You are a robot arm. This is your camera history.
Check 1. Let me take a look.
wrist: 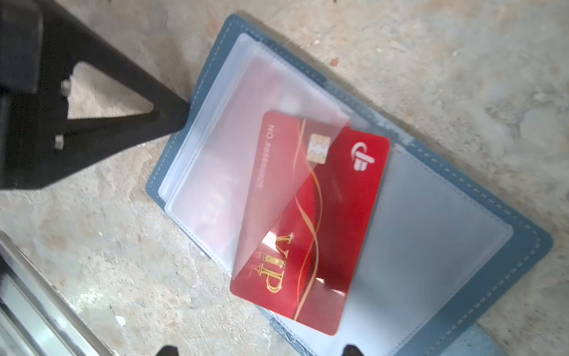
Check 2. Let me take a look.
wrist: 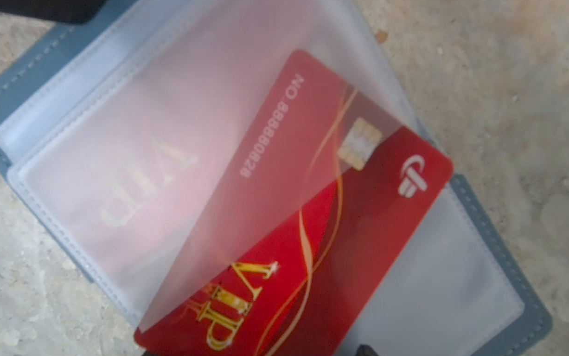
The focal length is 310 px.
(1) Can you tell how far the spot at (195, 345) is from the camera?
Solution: Approx. 85 millimetres.
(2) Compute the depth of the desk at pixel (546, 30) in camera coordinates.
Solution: Approx. 107 millimetres.
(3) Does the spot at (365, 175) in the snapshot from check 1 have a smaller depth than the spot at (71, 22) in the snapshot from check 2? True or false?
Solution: False.
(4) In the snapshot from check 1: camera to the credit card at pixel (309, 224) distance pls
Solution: Approx. 141 millimetres.
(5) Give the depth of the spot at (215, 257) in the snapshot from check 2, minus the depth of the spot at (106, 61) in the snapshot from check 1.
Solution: -33 millimetres.
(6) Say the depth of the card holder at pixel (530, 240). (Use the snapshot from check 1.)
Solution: Approx. 122 millimetres.
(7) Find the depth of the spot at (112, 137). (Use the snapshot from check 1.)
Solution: Approx. 136 millimetres.
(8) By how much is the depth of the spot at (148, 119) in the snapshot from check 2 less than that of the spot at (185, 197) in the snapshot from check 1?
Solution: 83 millimetres.
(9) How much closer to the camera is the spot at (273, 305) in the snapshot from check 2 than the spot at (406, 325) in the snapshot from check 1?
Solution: 48 millimetres.
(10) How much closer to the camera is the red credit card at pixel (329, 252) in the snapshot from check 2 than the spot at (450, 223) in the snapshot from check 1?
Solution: 41 millimetres.
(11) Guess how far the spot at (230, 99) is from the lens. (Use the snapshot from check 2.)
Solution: Approx. 83 millimetres.
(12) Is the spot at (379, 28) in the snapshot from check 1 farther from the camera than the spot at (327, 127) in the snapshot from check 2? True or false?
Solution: True.
